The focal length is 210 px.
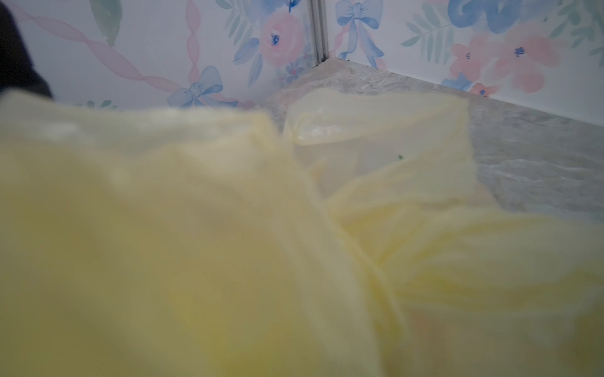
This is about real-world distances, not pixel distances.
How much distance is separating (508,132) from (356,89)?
10.94 inches

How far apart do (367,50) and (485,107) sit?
0.30 m

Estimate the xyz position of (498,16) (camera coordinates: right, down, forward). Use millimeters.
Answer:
(328, -250, 329)

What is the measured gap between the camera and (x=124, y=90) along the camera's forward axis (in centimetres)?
43.9

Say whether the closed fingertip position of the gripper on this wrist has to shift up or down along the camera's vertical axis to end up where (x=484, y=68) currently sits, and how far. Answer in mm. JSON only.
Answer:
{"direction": "up", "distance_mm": 249}

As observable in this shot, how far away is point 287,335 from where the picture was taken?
167mm

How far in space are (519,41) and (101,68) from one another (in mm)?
716

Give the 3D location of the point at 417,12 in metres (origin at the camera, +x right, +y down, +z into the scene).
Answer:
(0.252, -0.320, 0.411)

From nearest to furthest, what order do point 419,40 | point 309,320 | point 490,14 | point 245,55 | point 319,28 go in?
point 309,320, point 490,14, point 419,40, point 245,55, point 319,28

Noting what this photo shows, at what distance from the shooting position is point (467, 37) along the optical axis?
14.60 inches

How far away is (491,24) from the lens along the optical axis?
33.9 cm

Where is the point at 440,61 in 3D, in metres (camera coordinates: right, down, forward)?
(0.304, -0.238, 0.422)

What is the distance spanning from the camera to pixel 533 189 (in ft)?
0.86

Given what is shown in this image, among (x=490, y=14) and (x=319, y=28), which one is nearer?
(x=490, y=14)

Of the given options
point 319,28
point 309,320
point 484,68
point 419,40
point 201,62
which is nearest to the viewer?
point 309,320

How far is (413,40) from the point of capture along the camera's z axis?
1.451ft

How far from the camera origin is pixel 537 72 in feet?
1.07

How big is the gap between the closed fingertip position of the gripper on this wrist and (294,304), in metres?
0.10

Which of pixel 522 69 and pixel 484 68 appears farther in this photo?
pixel 484 68

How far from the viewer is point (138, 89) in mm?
452

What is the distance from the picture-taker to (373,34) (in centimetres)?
50.5

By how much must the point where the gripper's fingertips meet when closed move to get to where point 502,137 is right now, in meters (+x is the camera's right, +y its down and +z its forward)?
(0.322, -0.123, 0.222)

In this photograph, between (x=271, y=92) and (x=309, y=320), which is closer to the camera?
(x=309, y=320)

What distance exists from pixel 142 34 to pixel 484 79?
0.65 metres

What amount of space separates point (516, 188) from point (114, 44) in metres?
0.68

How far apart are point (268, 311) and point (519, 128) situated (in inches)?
17.03

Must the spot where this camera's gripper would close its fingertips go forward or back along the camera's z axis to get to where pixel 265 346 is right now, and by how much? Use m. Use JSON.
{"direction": "back", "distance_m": 0.025}
